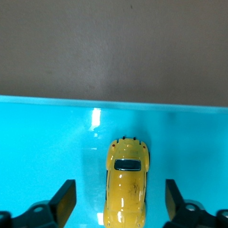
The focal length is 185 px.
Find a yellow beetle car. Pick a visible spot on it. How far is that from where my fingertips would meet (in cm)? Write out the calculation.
Where the fingertips would meet: at (120, 185), depth: about 16.4 cm
Yellow beetle car: at (126, 187), depth: about 16.1 cm
Forward = object depth - fingertip depth = 16.1 - 16.4 = -0.3 cm
Right of the fingertips: about 0.5 cm
Down from the fingertips: about 0.1 cm
Straight-line distance = sqrt(forward^2 + right^2 + down^2) = sqrt((-0.3)^2 + 0.5^2 + 0.1^2) = 0.6 cm
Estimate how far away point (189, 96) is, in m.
0.199
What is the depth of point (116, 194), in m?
0.162
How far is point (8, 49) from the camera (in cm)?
19.3
